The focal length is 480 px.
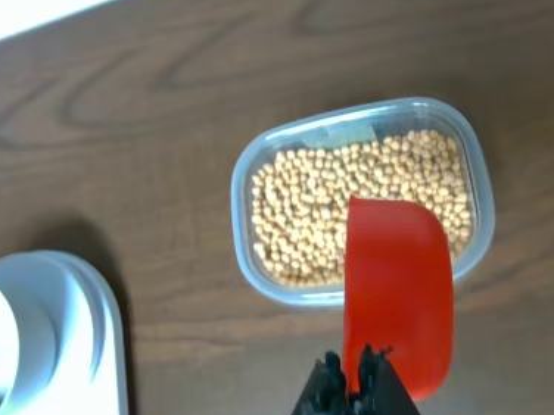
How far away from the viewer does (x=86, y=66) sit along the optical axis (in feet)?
1.603

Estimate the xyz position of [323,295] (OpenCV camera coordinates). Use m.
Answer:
(0.029, 0.053, 0.287)

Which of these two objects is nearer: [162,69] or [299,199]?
[299,199]

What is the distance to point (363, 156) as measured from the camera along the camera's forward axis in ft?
1.058

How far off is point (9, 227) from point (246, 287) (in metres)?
0.249

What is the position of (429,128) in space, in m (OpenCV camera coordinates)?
(0.099, -0.051, 0.302)

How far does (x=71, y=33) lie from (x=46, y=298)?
0.267 metres

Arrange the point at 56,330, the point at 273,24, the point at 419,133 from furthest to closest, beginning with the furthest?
the point at 273,24
the point at 56,330
the point at 419,133

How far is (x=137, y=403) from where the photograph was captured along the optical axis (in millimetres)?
392

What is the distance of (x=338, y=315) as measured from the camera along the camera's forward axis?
1.151 feet

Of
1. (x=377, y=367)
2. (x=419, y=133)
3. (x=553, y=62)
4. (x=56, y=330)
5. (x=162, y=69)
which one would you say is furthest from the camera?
(x=162, y=69)

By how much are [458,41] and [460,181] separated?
0.136 metres

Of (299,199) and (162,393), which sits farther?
(162,393)

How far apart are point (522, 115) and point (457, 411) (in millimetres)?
216

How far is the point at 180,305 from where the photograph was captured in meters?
0.397

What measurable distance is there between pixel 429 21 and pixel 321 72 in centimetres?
9.5

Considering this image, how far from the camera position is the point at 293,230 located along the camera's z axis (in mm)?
315

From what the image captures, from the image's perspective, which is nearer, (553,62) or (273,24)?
(553,62)

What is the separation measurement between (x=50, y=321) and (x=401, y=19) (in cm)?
36.4

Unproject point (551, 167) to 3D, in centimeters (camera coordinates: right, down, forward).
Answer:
(19.5, -2.9, 31.7)

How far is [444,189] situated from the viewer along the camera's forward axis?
29.6 centimetres

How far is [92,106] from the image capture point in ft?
1.559

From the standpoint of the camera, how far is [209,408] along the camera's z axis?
36.9 cm
